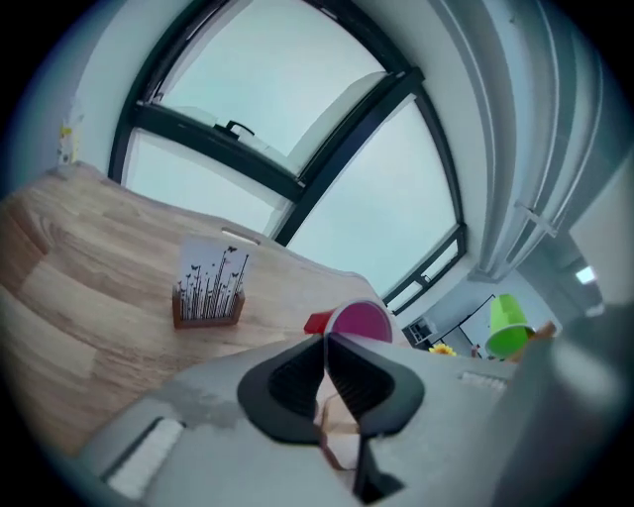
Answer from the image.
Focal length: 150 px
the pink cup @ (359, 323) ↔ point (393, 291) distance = 78 inches
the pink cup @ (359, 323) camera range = 5 inches
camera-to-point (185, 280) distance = 6 inches
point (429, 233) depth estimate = 54 inches
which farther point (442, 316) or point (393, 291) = point (442, 316)
